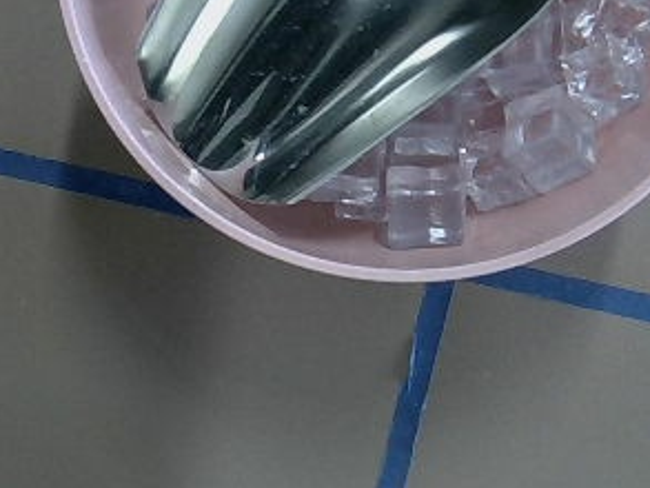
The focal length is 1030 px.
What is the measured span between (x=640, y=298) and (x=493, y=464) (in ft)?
0.266

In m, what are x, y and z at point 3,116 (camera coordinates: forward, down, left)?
(0.387, -0.049, 0.123)

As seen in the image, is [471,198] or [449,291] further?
[449,291]

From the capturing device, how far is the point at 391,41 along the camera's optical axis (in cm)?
31.5

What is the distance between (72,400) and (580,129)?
0.204 metres

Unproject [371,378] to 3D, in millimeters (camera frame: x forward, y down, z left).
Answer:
(386, 50, -17)

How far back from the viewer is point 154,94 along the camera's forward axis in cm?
32.3

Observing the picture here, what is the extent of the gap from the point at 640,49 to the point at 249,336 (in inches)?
6.44

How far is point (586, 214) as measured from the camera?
0.995 feet

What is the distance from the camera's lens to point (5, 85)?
1.274ft

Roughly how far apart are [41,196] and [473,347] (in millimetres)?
173

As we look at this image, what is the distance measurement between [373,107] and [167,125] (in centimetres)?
6.5

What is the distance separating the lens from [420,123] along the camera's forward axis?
339 millimetres

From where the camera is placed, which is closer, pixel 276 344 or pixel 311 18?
pixel 311 18

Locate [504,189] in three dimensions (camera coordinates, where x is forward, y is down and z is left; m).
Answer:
(0.343, -0.017, -0.057)

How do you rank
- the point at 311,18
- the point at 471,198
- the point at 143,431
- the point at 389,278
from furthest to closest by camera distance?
the point at 143,431, the point at 471,198, the point at 311,18, the point at 389,278

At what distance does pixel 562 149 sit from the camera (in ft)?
1.113

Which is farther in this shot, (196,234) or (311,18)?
(196,234)

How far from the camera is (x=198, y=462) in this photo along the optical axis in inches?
15.01

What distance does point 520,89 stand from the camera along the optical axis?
13.51 inches

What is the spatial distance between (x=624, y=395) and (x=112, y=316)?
7.57 inches

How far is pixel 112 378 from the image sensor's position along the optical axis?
1.253ft

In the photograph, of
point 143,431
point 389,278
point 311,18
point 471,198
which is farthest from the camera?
point 143,431
